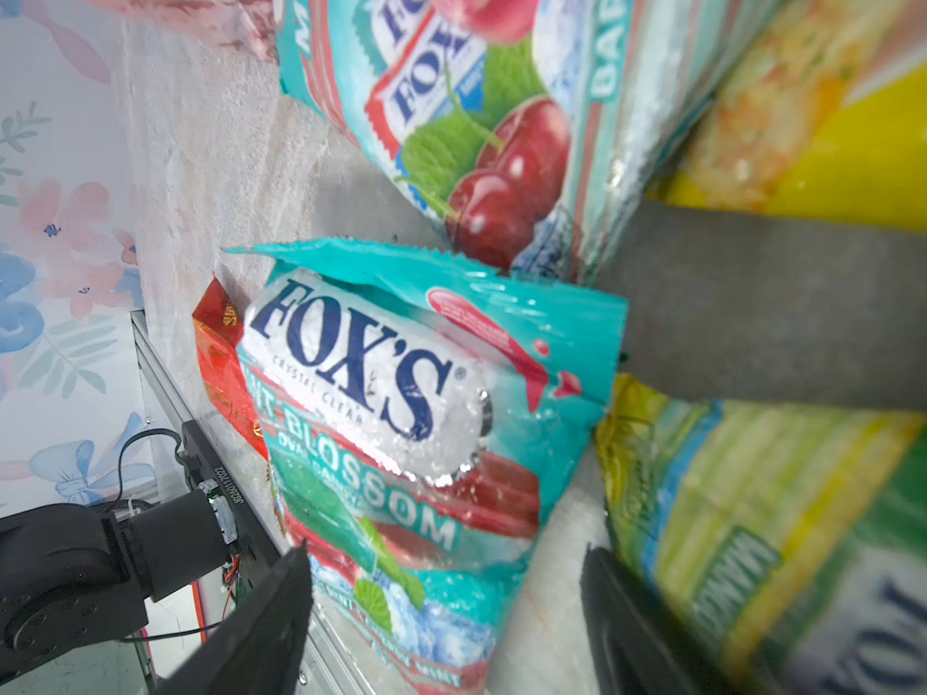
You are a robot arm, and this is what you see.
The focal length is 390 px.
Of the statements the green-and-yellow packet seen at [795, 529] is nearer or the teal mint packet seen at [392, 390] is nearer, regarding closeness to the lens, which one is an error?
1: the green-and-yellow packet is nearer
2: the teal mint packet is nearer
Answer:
2: the teal mint packet is nearer
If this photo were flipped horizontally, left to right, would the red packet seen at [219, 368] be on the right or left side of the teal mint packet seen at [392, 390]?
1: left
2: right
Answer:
2: right
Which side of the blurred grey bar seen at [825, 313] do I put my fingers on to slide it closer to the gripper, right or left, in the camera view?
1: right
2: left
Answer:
1: right
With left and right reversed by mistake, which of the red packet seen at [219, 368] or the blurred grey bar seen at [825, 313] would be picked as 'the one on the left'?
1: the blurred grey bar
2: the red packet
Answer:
1: the blurred grey bar
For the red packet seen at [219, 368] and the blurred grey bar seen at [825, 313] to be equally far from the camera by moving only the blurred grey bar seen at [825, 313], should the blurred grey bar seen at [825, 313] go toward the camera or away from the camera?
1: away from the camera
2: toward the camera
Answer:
1: away from the camera
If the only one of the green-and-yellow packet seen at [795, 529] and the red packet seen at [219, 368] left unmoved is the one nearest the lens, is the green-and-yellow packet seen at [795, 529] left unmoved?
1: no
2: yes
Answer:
2: yes
